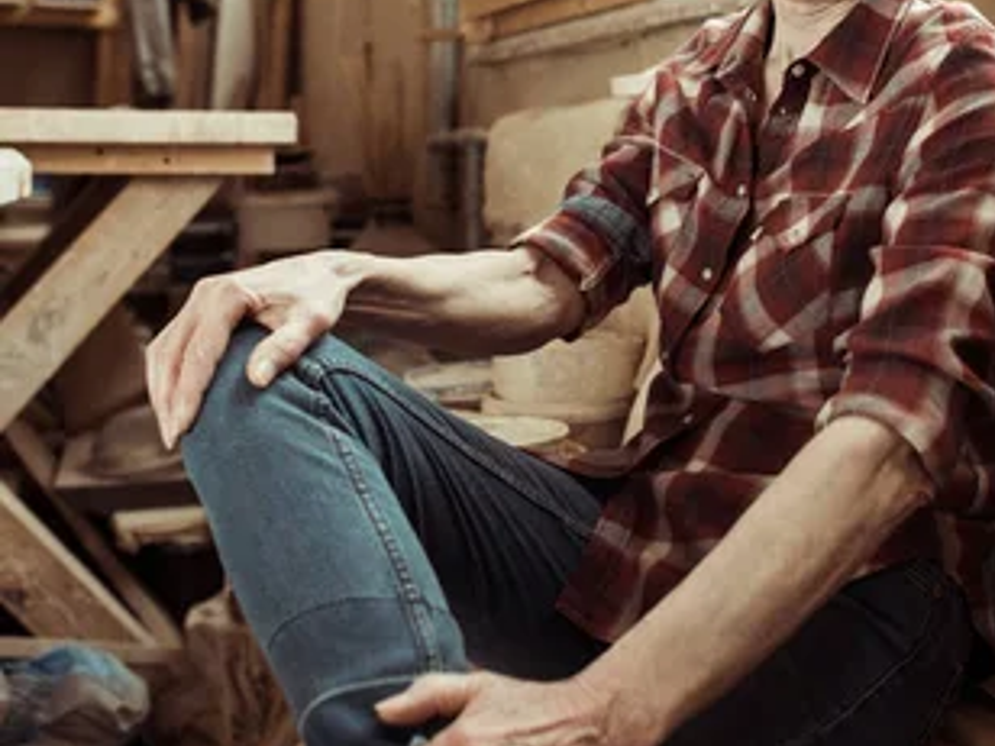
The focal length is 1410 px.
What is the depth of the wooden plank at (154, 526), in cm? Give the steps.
Edge pixels: (113, 533), (207, 524)
Actual span ≈ 18.9 cm
Span in the image = √((207 - 113)² + (533 - 524)²) = 94 px
Depth = focal length · actual span / span in the image = 1410 · 18.9 / 94 = 283.5 cm
